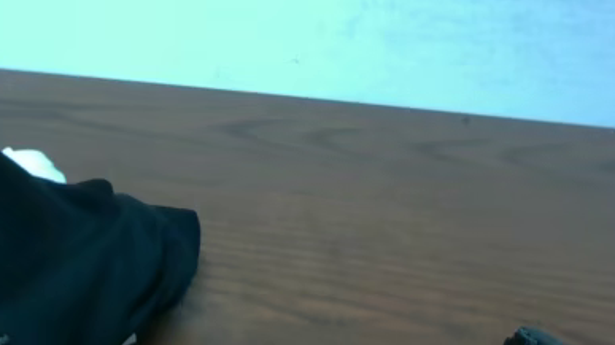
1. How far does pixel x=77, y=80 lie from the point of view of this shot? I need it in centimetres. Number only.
58.3
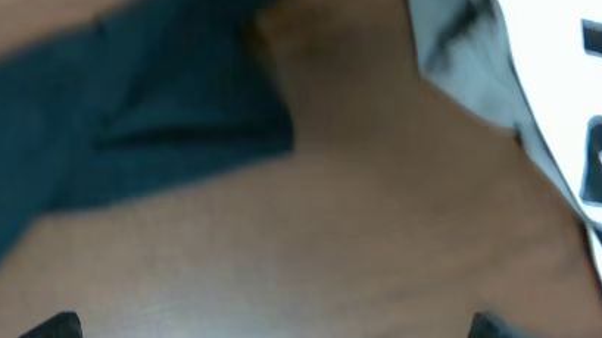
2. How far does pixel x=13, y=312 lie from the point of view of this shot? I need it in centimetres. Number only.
26.9
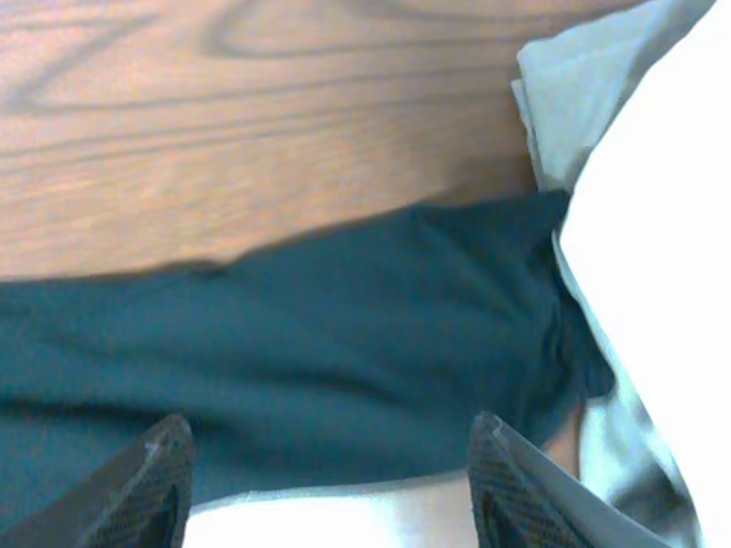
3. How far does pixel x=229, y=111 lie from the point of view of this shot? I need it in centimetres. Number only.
28.9
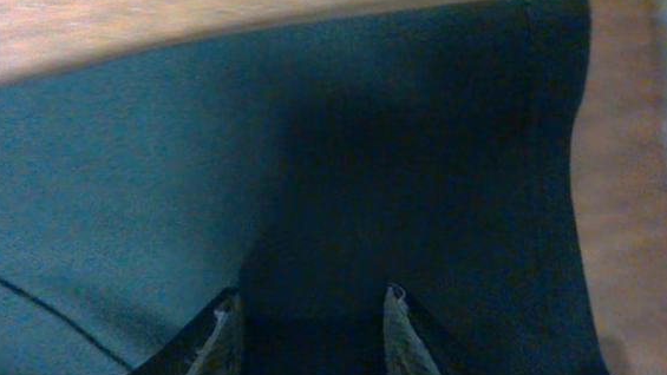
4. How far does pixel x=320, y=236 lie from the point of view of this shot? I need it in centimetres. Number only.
9.5
